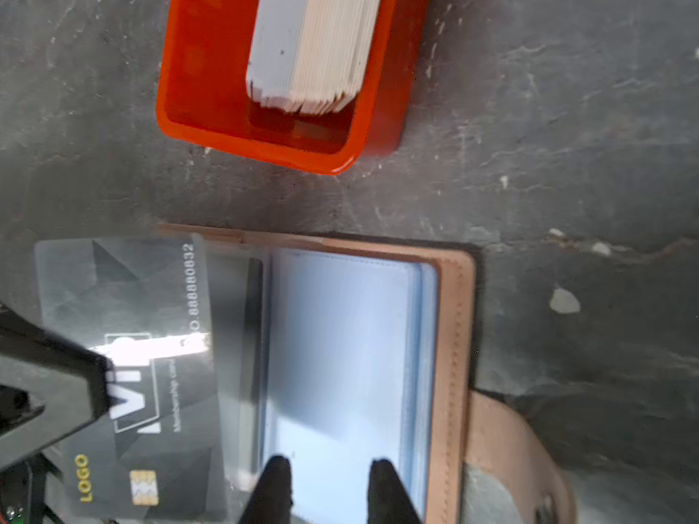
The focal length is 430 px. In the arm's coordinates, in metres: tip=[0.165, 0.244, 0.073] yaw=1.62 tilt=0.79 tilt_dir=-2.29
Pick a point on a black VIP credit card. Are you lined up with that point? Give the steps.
Black VIP credit card: at (122, 290)
Spot straight below the gripper: (426, 404)
Offset right in the image ≈ -0.069 m
Offset up in the image ≈ 0.035 m
Image right, in the arm's axes = (cos(yaw), sin(yaw)) = (cos(1.62), sin(1.62)) = (-0.049, 0.999)
Image up, in the arm's axes = (-sin(yaw), cos(yaw)) = (-0.999, -0.049)
Move = offset right · image right + offset up · image up = -0.069 · (-0.049, 0.999) + 0.035 · (-0.999, -0.049) = (-0.032, -0.071) m
New position = tip + move = (0.165, 0.244) + (-0.032, -0.071) = (0.133, 0.173) m
Distance to move = √((-0.032)² + (-0.071)²) = 0.078 m
Lined up (within 0.02 m)? 0.078 ≥ 0.02, so no
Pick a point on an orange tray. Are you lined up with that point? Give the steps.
Orange tray: at (208, 110)
Spot straight below the gripper: (426, 404)
Offset right in the image ≈ -0.085 m
Offset up in the image ≈ 0.100 m
Image right, in the arm's axes = (cos(yaw), sin(yaw)) = (cos(1.62), sin(1.62)) = (-0.049, 0.999)
Image up, in the arm's axes = (-sin(yaw), cos(yaw)) = (-0.999, -0.049)
Move = offset right · image right + offset up · image up = -0.085 · (-0.049, 0.999) + 0.100 · (-0.999, -0.049) = (-0.096, -0.090) m
New position = tip + move = (0.165, 0.244) + (-0.096, -0.090) = (0.069, 0.154) m
Distance to move = √((-0.096)² + (-0.090)²) = 0.132 m
Lined up (within 0.02 m)? 0.132 ≥ 0.02, so no
